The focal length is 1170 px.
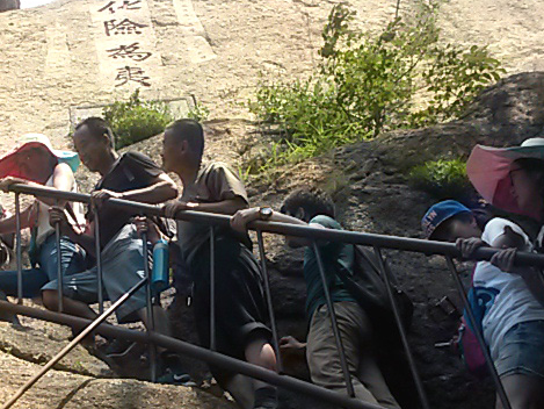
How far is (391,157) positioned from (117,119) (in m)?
3.79

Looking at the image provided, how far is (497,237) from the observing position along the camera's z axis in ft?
17.7

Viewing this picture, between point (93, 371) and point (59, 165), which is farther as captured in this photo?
point (59, 165)

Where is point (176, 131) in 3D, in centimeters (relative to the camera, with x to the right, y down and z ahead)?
(-56, -43, 689)

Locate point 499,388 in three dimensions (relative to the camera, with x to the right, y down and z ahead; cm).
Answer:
(93, 76, 497)

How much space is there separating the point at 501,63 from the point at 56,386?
8269 millimetres

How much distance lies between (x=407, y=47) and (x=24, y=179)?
6212 millimetres

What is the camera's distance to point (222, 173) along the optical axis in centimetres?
659

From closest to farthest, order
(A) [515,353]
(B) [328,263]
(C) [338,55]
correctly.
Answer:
(A) [515,353]
(B) [328,263]
(C) [338,55]

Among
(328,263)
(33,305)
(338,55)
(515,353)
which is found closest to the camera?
(515,353)

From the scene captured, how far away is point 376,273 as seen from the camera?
6.45 m

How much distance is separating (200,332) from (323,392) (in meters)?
1.11

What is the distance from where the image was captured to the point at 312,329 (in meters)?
5.99

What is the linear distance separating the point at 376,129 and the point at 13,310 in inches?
230

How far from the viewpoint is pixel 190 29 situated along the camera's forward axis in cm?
1561

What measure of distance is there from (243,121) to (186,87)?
1.55 meters

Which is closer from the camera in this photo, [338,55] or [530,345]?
[530,345]

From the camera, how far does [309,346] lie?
5928 mm

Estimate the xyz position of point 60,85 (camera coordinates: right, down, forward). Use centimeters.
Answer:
(-255, -145, 1402)

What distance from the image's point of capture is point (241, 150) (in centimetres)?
1197

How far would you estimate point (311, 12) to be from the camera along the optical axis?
15877 mm

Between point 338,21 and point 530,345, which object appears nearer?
point 530,345

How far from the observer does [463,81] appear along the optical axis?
12099mm
